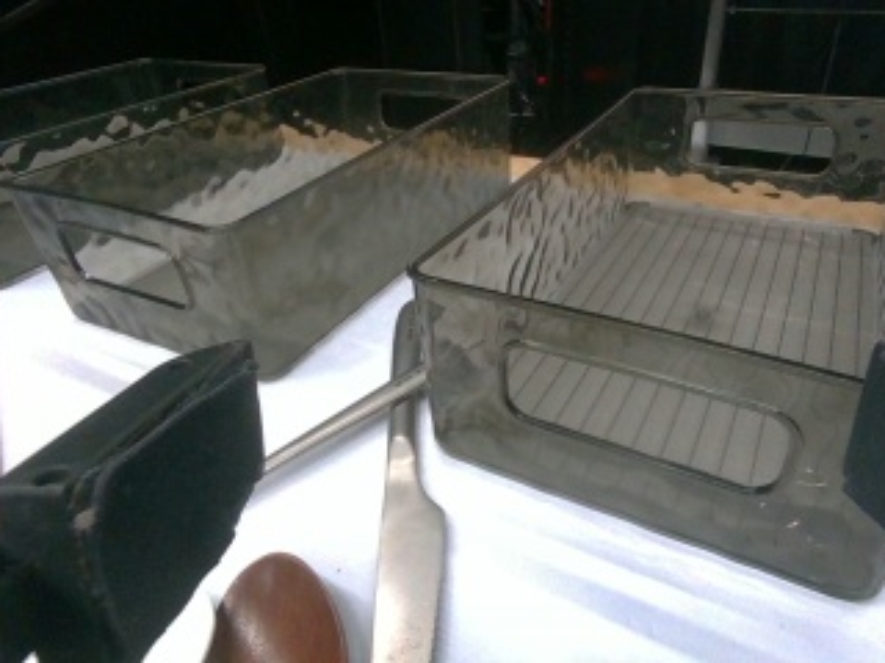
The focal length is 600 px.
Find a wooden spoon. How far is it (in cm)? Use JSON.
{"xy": [277, 625], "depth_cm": 15.7}
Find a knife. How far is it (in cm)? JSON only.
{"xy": [413, 545], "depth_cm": 19.0}
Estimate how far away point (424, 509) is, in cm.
20.1
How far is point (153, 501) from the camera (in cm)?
6.4
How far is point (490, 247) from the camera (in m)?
0.236
